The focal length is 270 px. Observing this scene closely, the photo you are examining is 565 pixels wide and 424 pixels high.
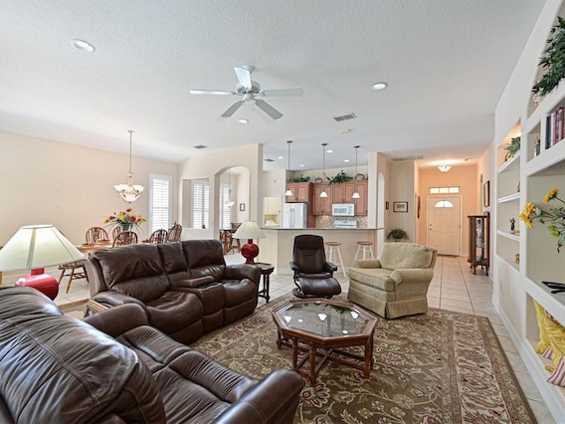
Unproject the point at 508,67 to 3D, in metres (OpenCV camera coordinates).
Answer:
(2.41, -1.55, 3.06)

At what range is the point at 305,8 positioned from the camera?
2.14 meters

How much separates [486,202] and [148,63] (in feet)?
23.0

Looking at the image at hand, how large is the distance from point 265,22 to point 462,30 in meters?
1.69

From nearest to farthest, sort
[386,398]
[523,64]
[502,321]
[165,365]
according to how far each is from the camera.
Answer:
[165,365]
[386,398]
[523,64]
[502,321]

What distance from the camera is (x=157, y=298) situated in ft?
9.31

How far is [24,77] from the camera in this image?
9.94ft

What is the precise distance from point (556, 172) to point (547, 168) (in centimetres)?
27

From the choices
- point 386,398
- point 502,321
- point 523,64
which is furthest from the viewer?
point 502,321

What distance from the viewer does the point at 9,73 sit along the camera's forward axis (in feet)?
9.65

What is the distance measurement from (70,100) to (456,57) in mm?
4777

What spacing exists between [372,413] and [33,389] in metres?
1.96

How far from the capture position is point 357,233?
20.6 feet

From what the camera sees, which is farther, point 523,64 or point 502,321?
point 502,321

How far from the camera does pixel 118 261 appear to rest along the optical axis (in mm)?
2733

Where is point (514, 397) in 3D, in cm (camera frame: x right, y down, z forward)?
(169, 136, 210)

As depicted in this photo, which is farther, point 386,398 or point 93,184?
point 93,184

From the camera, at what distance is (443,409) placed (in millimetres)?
1938

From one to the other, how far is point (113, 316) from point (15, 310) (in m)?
1.02

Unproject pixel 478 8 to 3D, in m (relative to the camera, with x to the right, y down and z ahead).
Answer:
(1.50, -1.56, 2.18)

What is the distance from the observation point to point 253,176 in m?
6.11

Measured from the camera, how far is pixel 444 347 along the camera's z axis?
2.81 metres

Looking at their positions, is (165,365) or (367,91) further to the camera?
(367,91)
